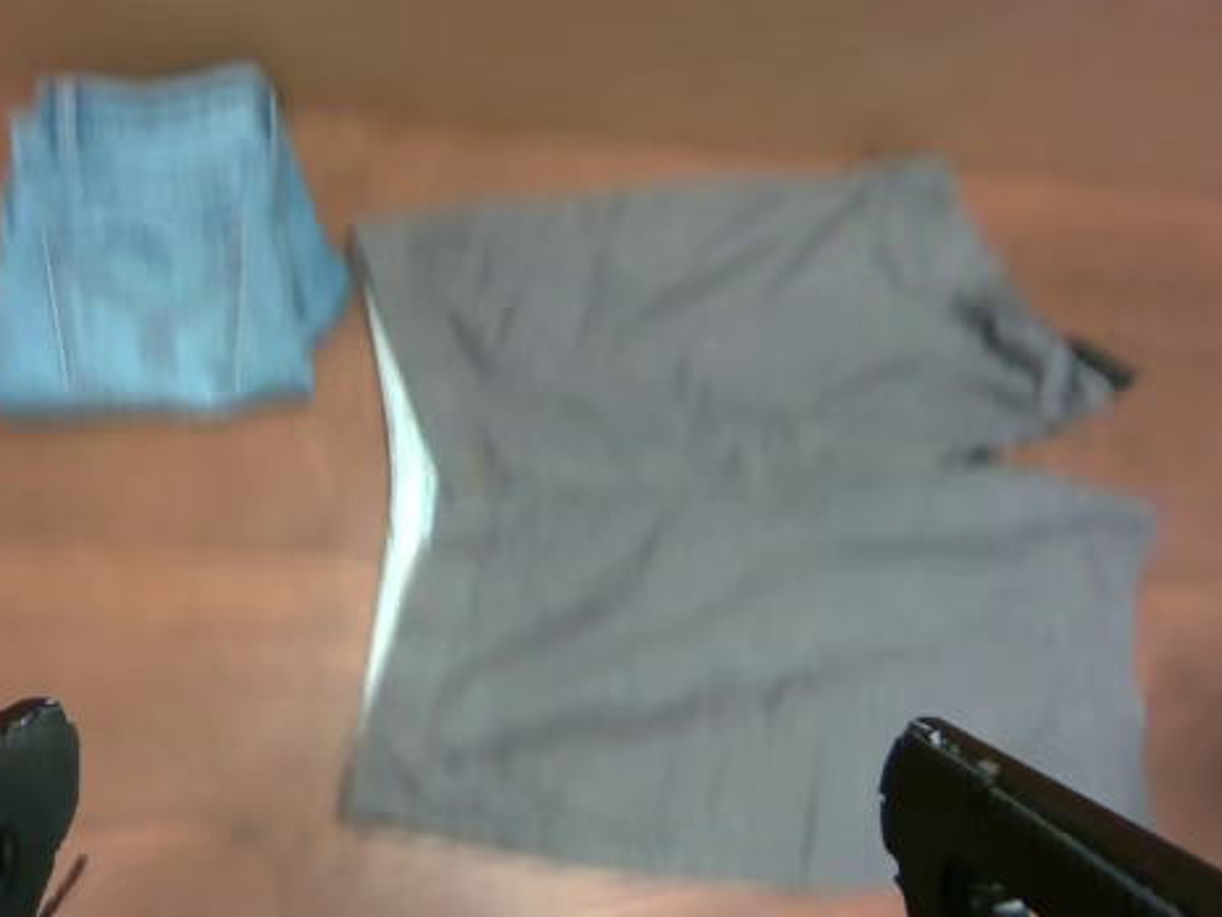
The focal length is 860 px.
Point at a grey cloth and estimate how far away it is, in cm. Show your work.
Pixel: (742, 571)
Endpoints: (434, 521), (1149, 528)
Span in the image = √((1149 - 434)² + (528 - 521)²) = 715 px
Actual span ≈ 52.7 cm
Depth = focal length × actual span / span in the image = 860 × 52.7 / 715 = 63.4 cm
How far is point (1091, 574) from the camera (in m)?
0.608
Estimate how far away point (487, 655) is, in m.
0.549
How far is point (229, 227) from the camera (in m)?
0.582
